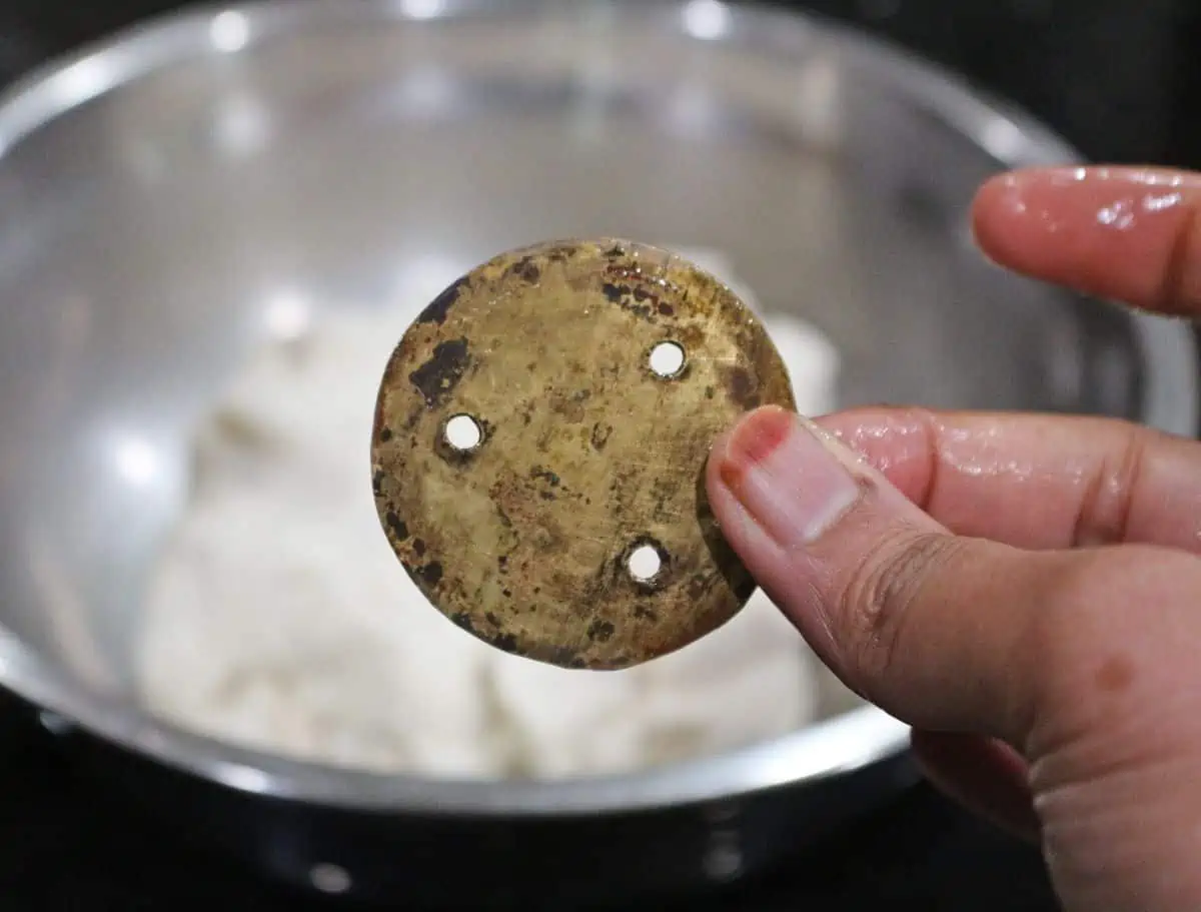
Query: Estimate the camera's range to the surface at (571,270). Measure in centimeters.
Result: about 21.0 cm
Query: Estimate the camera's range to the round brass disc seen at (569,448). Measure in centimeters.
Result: about 20.8 cm
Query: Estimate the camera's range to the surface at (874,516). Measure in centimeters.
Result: about 20.2 cm
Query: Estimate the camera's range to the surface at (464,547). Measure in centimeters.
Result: about 20.8 cm
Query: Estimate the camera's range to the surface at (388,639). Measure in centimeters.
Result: about 30.3 cm
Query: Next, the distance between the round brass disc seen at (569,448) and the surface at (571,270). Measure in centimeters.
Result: about 2.2 cm
